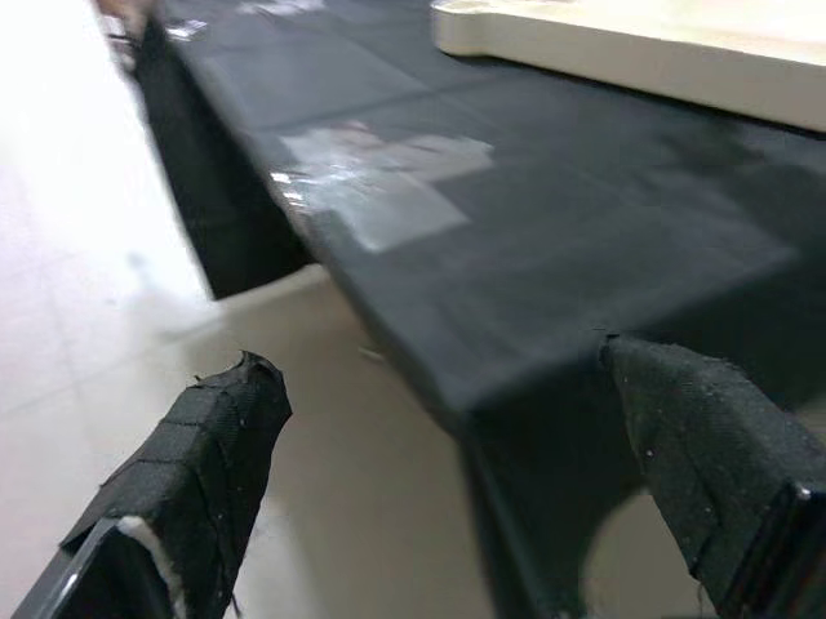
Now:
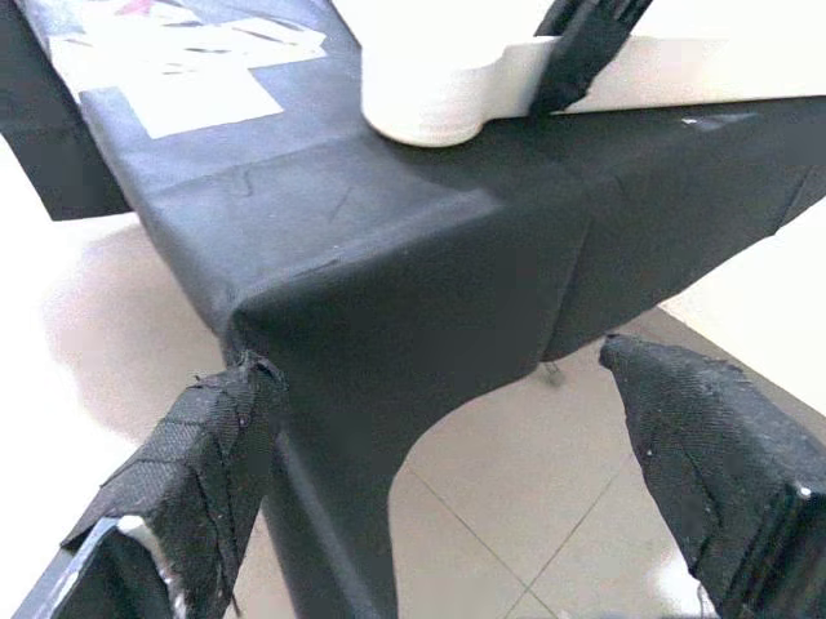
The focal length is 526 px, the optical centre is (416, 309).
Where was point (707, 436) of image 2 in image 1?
on the gripper
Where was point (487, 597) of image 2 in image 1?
out of view
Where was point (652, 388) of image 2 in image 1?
on the gripper
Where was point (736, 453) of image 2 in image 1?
on the gripper
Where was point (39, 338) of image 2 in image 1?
hidden
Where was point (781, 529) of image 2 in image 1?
on the gripper
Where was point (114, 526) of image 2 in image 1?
on the gripper
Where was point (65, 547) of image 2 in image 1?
on the gripper
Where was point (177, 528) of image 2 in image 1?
on the gripper
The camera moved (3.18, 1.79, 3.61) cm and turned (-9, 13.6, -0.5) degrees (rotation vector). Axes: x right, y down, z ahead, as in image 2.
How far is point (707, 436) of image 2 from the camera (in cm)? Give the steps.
Match in image 1: it moves with the camera, so can't triangulate
Depth by eye ≈ 7.3 cm
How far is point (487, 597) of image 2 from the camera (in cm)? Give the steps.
Match in image 1: out of view, so can't triangulate
Depth by eye ≈ 77.4 cm
